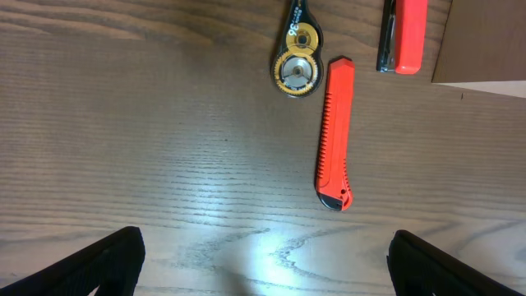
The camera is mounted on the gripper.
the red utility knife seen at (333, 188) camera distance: 26.5 cm.
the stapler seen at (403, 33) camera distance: 21.7 cm.
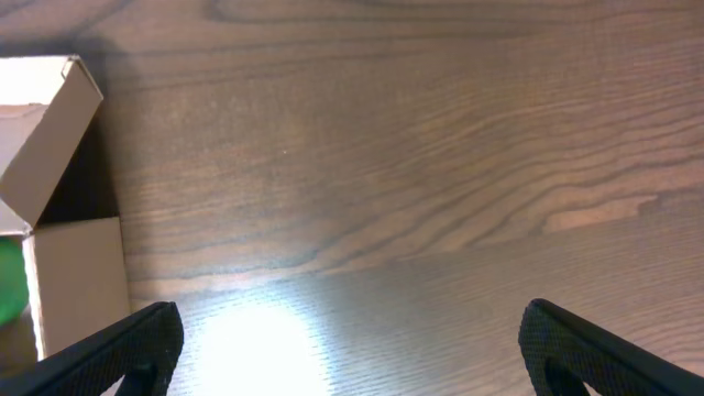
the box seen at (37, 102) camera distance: 30.7 cm.
